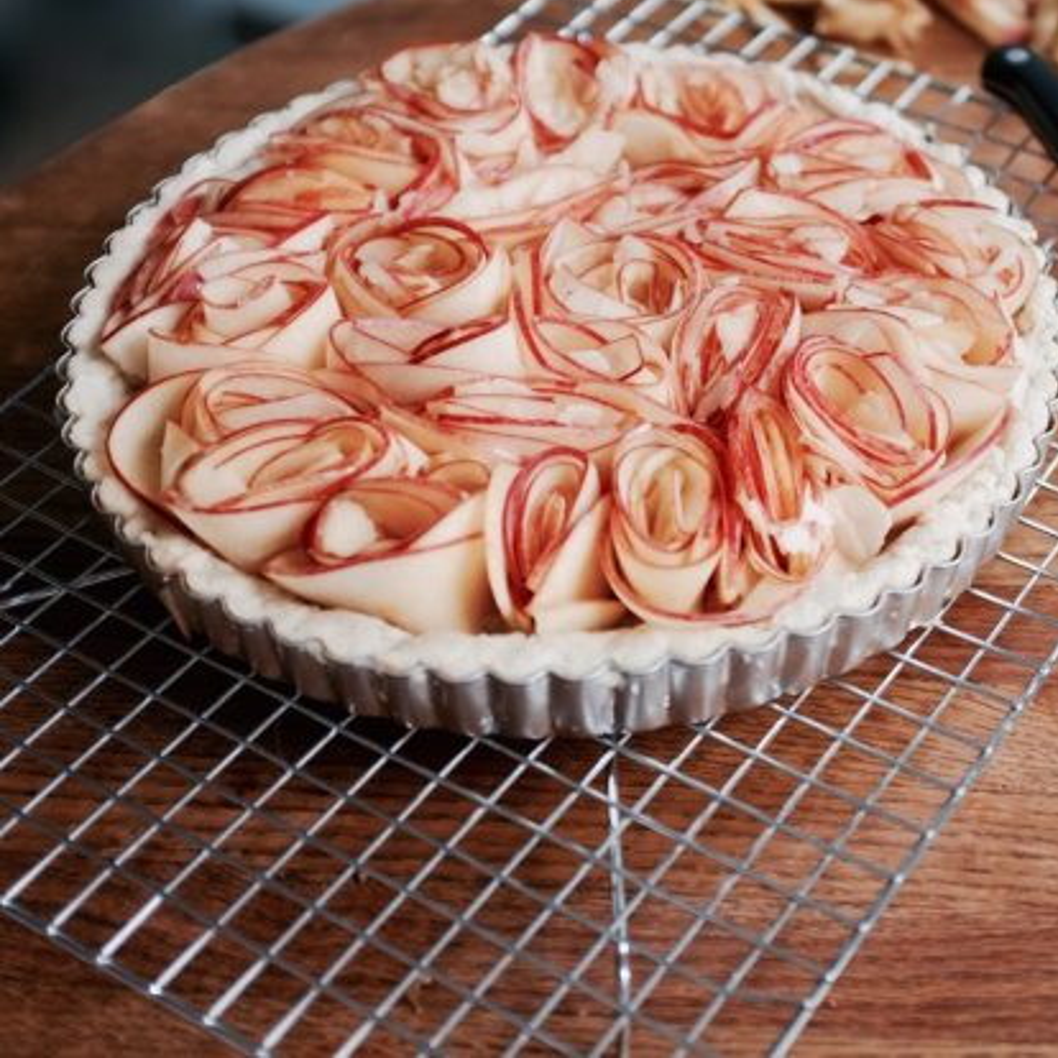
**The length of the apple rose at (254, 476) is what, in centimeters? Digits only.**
7

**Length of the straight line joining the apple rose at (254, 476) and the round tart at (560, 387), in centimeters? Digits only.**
8

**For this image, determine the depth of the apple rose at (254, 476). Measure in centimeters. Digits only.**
74

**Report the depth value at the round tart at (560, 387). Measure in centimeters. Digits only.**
77

